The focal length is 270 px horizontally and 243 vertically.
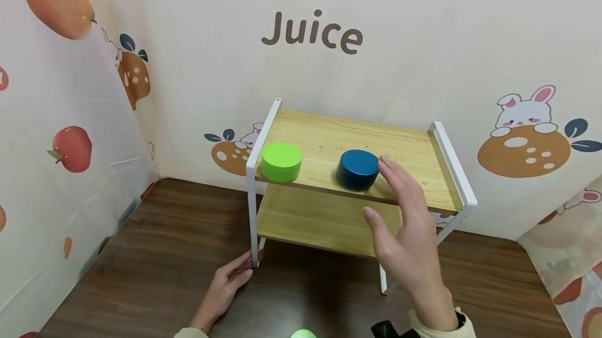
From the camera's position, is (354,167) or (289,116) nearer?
(354,167)

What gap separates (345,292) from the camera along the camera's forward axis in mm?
590

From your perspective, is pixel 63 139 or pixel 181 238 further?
pixel 181 238

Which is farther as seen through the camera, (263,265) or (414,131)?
(263,265)

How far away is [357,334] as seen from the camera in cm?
53.3

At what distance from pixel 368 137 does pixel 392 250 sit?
0.755 feet

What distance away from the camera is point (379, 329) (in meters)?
0.356

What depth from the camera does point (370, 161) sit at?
0.368 m

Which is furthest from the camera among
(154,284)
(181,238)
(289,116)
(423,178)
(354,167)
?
(181,238)

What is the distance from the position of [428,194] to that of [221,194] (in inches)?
20.59

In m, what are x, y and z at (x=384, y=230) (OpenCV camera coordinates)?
(0.095, 0.078, 0.326)

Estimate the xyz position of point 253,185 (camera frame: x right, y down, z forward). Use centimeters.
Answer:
(-6.7, 2.5, 38.2)

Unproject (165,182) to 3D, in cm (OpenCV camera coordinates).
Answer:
(-38.2, 4.3, 74.5)

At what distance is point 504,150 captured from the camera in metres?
0.560

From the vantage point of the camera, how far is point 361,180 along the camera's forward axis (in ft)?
1.186

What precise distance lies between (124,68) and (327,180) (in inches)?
18.81

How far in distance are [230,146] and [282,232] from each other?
0.812ft

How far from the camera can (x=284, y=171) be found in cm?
36.7

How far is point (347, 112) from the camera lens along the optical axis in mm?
525

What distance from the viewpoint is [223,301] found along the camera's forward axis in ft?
1.591

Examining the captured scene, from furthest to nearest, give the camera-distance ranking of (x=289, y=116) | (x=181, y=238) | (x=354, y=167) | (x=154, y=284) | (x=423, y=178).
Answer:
1. (x=181, y=238)
2. (x=154, y=284)
3. (x=289, y=116)
4. (x=423, y=178)
5. (x=354, y=167)

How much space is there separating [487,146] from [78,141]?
2.559 ft

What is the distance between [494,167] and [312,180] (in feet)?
1.372
